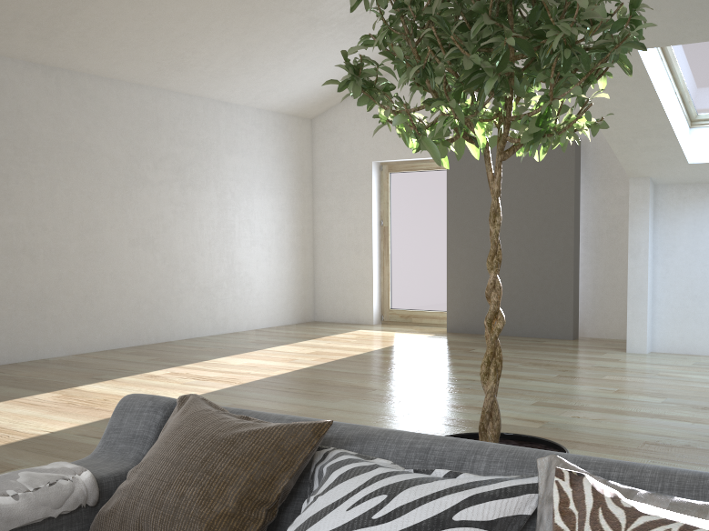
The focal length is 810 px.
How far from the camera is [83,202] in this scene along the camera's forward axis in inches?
326

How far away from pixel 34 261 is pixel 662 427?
231 inches

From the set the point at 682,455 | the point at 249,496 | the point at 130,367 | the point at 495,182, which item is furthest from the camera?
the point at 130,367

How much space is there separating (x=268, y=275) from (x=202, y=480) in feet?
29.0

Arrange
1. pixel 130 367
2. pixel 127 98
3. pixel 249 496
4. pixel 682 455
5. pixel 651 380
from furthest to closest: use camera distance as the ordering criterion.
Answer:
pixel 127 98, pixel 130 367, pixel 651 380, pixel 682 455, pixel 249 496

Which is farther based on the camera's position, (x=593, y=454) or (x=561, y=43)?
(x=593, y=454)

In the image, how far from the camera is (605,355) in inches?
300

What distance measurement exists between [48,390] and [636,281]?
530 cm

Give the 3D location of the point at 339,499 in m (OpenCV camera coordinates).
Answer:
(-0.03, 0.45, 1.55)

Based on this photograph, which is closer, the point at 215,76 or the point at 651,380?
the point at 651,380

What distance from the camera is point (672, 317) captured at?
7668mm

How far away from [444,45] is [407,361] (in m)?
5.56

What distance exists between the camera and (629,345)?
305 inches

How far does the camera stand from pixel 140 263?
886 cm

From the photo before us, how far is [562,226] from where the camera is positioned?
8.86 m

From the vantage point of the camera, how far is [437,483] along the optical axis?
59.6 inches

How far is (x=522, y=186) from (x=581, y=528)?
818 cm

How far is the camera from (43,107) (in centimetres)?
794

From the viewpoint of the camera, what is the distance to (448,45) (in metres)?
2.05

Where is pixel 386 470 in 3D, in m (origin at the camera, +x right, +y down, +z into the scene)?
(0.06, 0.41, 1.60)

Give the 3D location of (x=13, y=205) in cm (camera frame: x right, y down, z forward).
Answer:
(-309, -54, 769)

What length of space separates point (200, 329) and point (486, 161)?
7.83m

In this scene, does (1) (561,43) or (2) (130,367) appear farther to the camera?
(2) (130,367)
